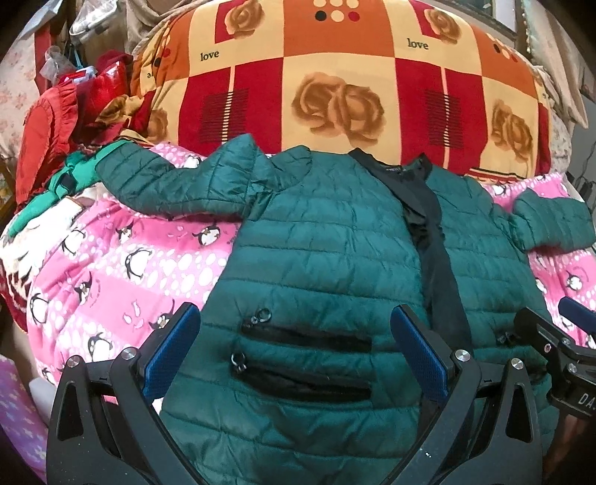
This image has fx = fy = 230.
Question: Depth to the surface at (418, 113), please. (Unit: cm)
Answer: 40.6

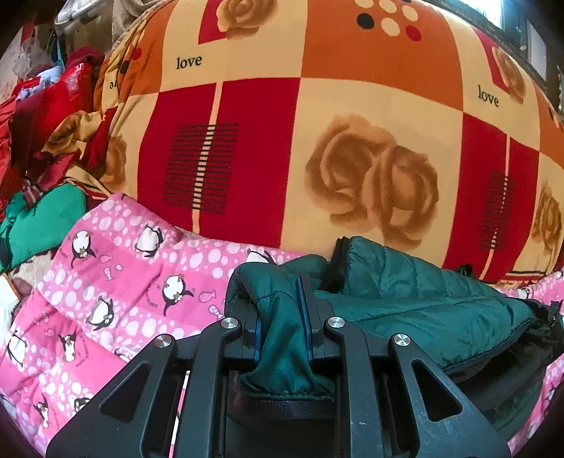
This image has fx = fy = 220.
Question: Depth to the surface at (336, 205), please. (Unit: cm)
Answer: 28.5

